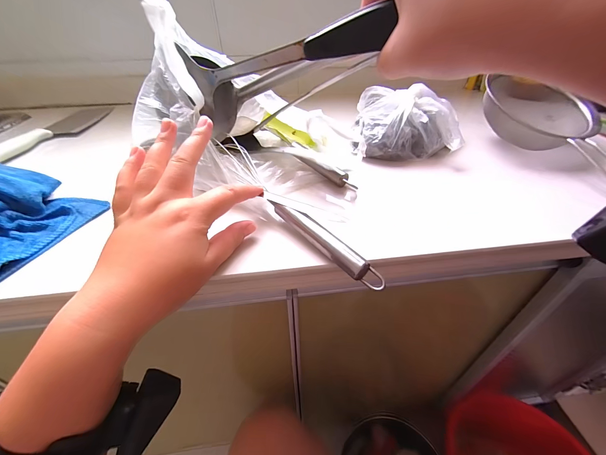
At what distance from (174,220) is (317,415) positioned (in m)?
0.665

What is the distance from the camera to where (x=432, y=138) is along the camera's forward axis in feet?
1.187

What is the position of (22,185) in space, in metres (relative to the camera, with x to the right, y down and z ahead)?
(-0.285, -0.043, 0.271)

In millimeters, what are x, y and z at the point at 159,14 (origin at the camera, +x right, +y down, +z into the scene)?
(-113, -167, 210)

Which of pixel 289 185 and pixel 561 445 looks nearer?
pixel 289 185

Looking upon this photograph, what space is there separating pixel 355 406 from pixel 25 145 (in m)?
0.835

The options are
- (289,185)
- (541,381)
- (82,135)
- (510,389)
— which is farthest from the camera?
(510,389)

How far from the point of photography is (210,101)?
30.1 centimetres

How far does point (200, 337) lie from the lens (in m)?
0.694

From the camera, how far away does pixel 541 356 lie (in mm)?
679

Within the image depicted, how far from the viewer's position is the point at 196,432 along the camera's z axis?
62.9 cm

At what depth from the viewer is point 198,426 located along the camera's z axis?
635mm

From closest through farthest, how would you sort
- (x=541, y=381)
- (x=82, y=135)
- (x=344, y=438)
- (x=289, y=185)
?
(x=289, y=185), (x=82, y=135), (x=344, y=438), (x=541, y=381)

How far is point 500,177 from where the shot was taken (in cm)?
32.1

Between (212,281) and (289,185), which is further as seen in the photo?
(289,185)

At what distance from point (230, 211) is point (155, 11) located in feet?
0.572

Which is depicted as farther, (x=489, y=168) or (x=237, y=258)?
(x=489, y=168)

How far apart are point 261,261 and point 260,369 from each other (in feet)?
1.285

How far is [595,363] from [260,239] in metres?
0.787

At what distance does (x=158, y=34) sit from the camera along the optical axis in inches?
8.67

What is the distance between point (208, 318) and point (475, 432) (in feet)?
2.403

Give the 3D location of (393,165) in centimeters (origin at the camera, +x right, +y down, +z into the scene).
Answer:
(12.6, -8.5, 37.0)

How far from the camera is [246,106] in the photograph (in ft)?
1.411
